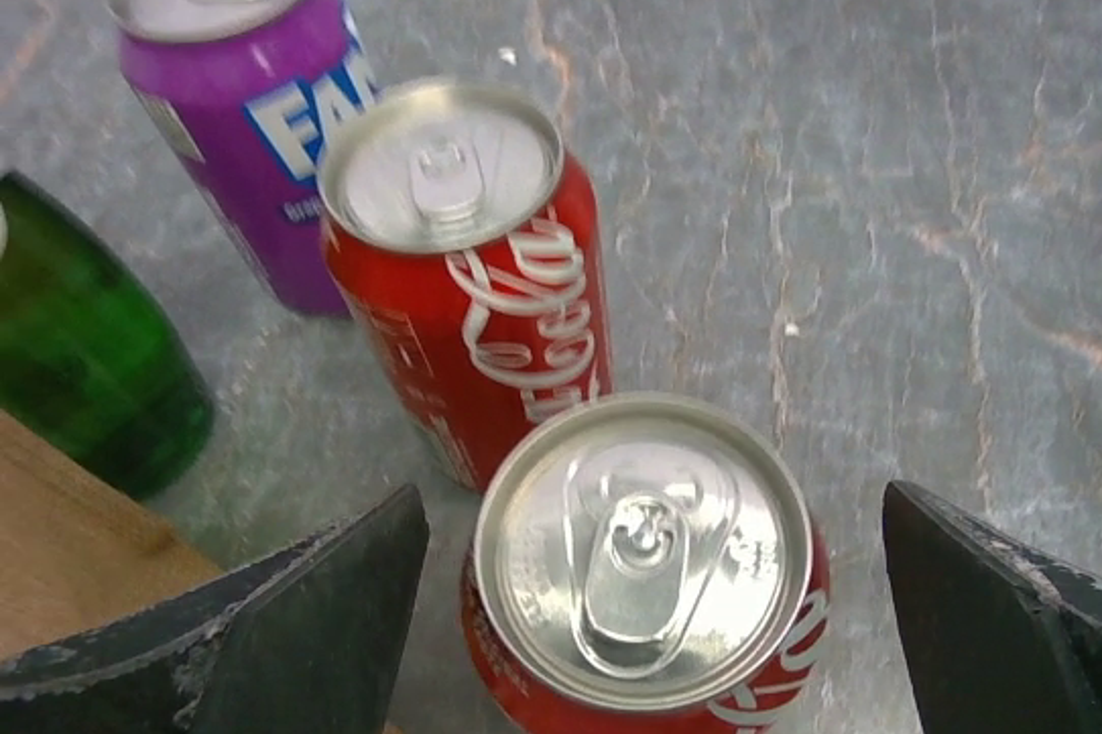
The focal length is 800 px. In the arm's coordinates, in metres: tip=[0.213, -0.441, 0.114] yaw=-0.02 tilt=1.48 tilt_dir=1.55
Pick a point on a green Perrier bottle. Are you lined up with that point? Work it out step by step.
Green Perrier bottle: at (96, 371)
Where the gripper would land if it went straight down: (650, 501)
Offset right in the picture ≈ -0.153 m
Offset up in the picture ≈ 0.060 m
Picture right, in the arm's axes = (cos(yaw), sin(yaw)) = (cos(-0.02), sin(-0.02)) = (1.000, -0.020)
Picture up, in the arm's axes = (-sin(yaw), cos(yaw)) = (0.020, 1.000)
Move = offset right · picture right + offset up · picture up = -0.153 · (1.000, -0.020) + 0.060 · (0.020, 1.000) = (-0.152, 0.063) m
New position = tip + move = (0.213, -0.441) + (-0.152, 0.063) = (0.061, -0.378) m
Distance to move = √((-0.152)² + 0.063²) = 0.165 m
Lined up (within 0.02 m)? 0.165 ≥ 0.02, so no
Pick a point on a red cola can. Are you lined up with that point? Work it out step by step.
Red cola can: at (462, 242)
Where the gripper would land if it went straight down: (650, 501)
Offset right in the picture ≈ -0.037 m
Offset up in the picture ≈ 0.050 m
Picture right, in the arm's axes = (cos(yaw), sin(yaw)) = (cos(-0.02), sin(-0.02)) = (1.000, -0.020)
Picture up, in the arm's axes = (-sin(yaw), cos(yaw)) = (0.020, 1.000)
Move = offset right · picture right + offset up · picture up = -0.037 · (1.000, -0.020) + 0.050 · (0.020, 1.000) = (-0.036, 0.051) m
New position = tip + move = (0.213, -0.441) + (-0.036, 0.051) = (0.177, -0.390) m
Distance to move = √((-0.036)² + 0.051²) = 0.062 m
Lined up (within 0.02 m)? 0.062 ≥ 0.02, so no
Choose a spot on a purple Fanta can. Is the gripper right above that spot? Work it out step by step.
Purple Fanta can: at (240, 55)
Where the gripper would land if it went straight down: (650, 501)
Offset right in the picture ≈ -0.106 m
Offset up in the picture ≈ 0.122 m
Picture right, in the arm's axes = (cos(yaw), sin(yaw)) = (cos(-0.02), sin(-0.02)) = (1.000, -0.020)
Picture up, in the arm's axes = (-sin(yaw), cos(yaw)) = (0.020, 1.000)
Move = offset right · picture right + offset up · picture up = -0.106 · (1.000, -0.020) + 0.122 · (0.020, 1.000) = (-0.104, 0.124) m
New position = tip + move = (0.213, -0.441) + (-0.104, 0.124) = (0.109, -0.317) m
Distance to move = √((-0.104)² + 0.124²) = 0.162 m
Lined up (within 0.02 m)? 0.162 ≥ 0.02, so no
